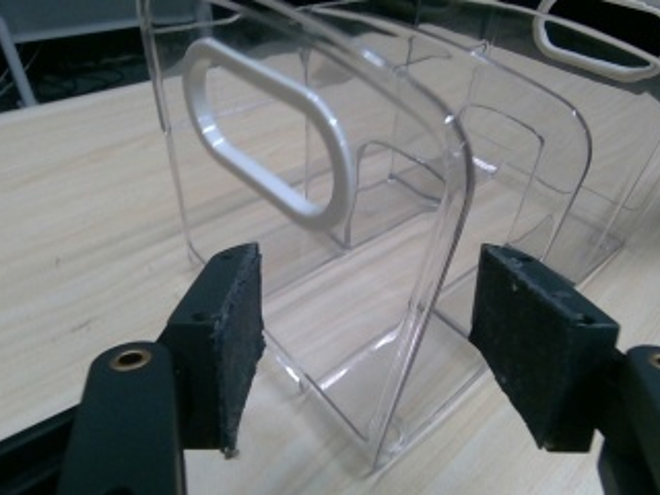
1. Estimate the camera's range to pixel (549, 293).
Roughly 3.0 in from the viewpoint.
2. Estimate depth: pixel (180, 370).
Close to 2.7 in.
3. How far is pixel (27, 419) from where the picture was taken?
Somewhere near 7.1 in.
4. Is pixel (50, 386) at less than 10 in from the camera?
Yes.
5. How far off is pixel (549, 293) from pixel (50, 386)?
Best guess: 8.0 in.
